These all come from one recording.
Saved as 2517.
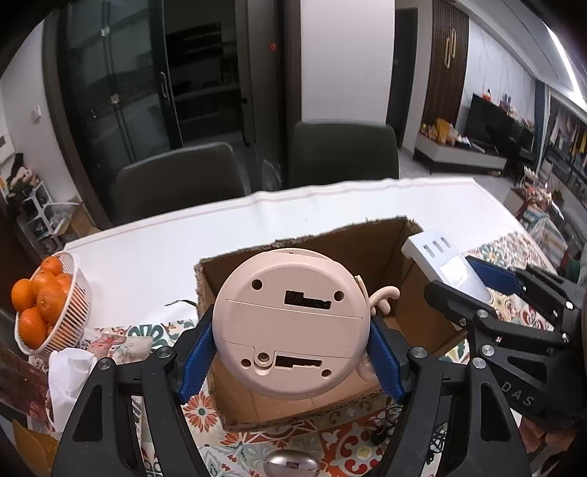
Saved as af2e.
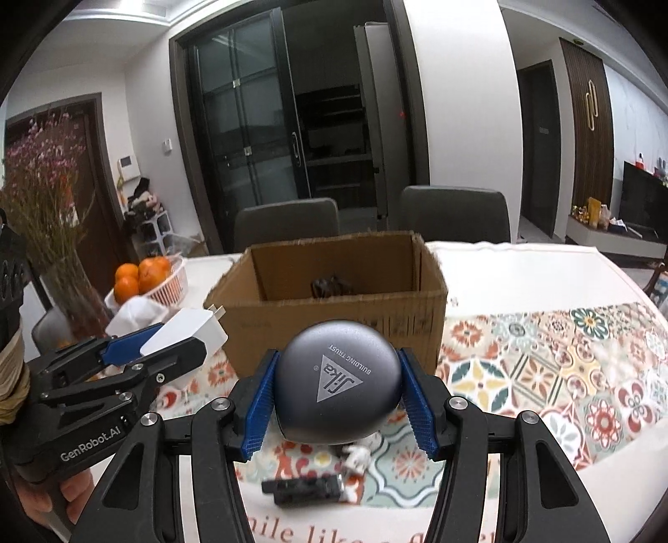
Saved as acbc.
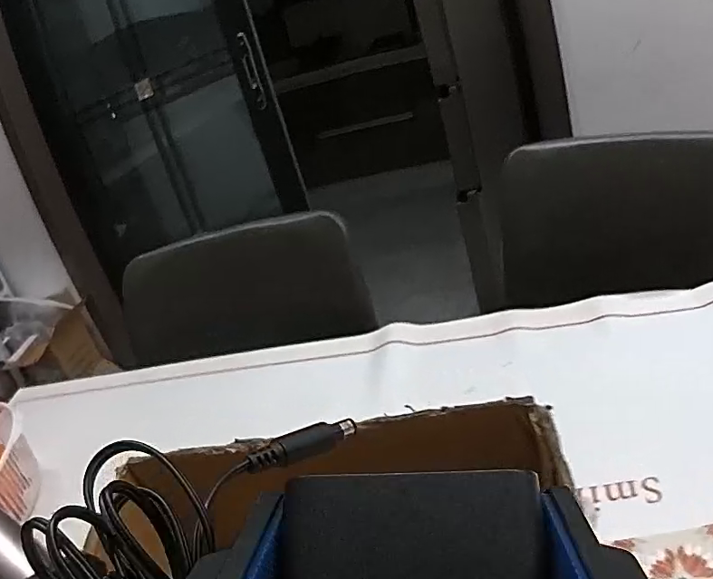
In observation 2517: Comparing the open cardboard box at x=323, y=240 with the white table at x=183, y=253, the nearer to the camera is the open cardboard box.
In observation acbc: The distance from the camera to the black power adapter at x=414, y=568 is 8.8 cm.
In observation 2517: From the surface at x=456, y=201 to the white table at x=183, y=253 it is 71.0 cm.
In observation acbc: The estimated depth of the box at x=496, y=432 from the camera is 25.0 cm.
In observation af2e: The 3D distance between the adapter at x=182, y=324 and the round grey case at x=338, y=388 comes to 11.0 cm.
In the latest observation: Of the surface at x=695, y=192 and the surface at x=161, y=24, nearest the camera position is the surface at x=695, y=192.
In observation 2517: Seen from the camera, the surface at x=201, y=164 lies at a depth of 50.7 cm.
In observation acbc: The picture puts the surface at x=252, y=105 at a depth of 142.1 cm.
